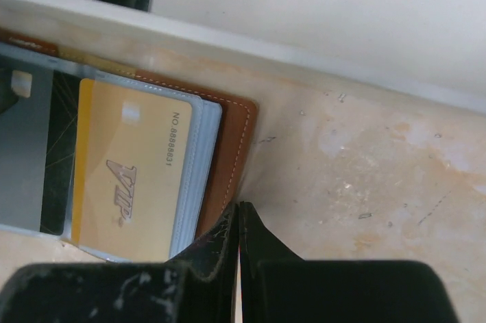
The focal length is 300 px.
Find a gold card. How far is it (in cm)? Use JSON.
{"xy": [134, 122], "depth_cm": 13.2}
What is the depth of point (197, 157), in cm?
13.4
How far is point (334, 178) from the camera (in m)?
0.143
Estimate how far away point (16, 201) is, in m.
0.150
